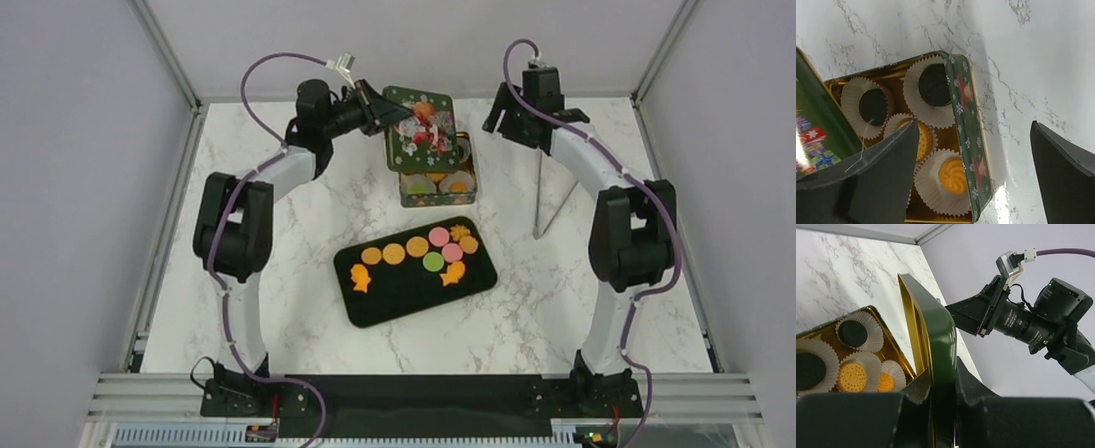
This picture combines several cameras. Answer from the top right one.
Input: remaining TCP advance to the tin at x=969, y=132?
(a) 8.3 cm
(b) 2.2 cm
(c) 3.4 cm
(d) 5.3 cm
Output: d
